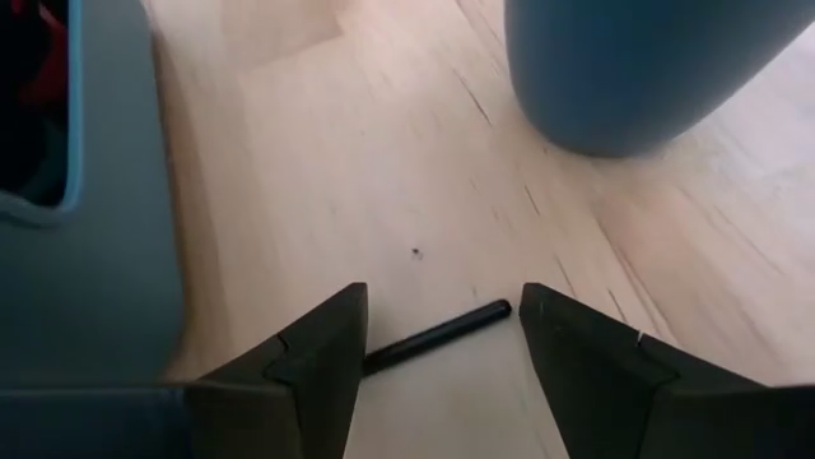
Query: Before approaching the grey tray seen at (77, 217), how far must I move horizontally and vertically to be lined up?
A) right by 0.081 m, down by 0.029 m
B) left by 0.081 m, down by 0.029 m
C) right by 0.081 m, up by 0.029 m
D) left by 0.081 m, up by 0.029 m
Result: D)
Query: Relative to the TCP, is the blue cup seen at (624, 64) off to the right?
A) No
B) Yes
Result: B)
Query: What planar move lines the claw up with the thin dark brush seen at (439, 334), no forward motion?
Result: Left by 0.003 m, down by 0.005 m
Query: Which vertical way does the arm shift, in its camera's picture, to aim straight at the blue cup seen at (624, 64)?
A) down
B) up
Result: B)
